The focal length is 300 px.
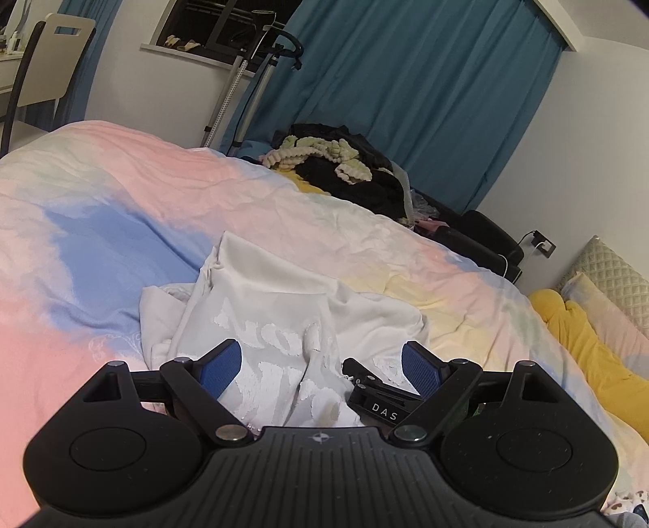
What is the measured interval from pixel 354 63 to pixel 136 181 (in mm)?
1462

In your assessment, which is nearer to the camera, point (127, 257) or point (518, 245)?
point (127, 257)

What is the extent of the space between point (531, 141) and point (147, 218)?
222.5 centimetres

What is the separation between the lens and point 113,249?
273 millimetres

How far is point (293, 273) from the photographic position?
1.098 feet

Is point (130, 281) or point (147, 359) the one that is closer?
point (147, 359)

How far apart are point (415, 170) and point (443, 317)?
149.7cm

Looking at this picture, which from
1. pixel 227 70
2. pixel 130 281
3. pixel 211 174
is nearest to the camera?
pixel 130 281

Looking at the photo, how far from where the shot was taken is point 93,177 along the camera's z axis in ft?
1.11

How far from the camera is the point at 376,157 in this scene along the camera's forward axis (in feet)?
4.64

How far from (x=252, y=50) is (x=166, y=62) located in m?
0.63

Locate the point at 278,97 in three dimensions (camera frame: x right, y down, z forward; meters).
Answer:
(-0.222, -0.905, 1.379)

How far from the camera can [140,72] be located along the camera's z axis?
1.19m

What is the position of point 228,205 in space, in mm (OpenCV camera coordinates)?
(-151, -108, 470)

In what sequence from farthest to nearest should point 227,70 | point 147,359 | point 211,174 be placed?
1. point 227,70
2. point 211,174
3. point 147,359

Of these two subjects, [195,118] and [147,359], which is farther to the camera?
[195,118]

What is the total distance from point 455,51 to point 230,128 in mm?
1382

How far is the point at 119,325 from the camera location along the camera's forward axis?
208 millimetres

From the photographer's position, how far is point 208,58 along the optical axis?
1.27 meters

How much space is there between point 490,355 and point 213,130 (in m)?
1.22

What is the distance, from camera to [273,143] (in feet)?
4.97

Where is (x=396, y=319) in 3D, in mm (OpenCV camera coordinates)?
(101, 63, 397)

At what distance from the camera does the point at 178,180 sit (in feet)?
1.47
